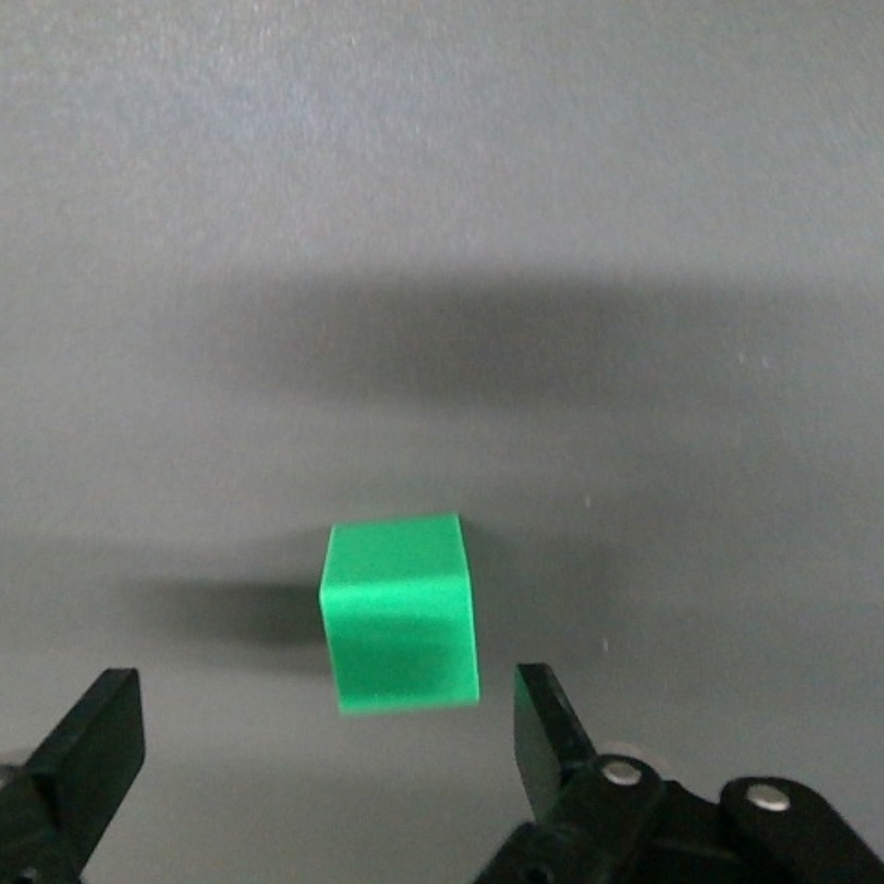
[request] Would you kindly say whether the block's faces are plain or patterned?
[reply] Plain, with no pattern
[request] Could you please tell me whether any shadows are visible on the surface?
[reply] Yes, there are.
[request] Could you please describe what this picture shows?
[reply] A green block sits on a grey surface with soft shadows around it, and the black fingers of a gripper reach in from the bottom corners.
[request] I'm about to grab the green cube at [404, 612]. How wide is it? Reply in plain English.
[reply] The real-world width of the green cube at [404, 612] is close to 3.5 centimeters.
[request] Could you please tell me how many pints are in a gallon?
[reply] There are eight pints in a gallon.
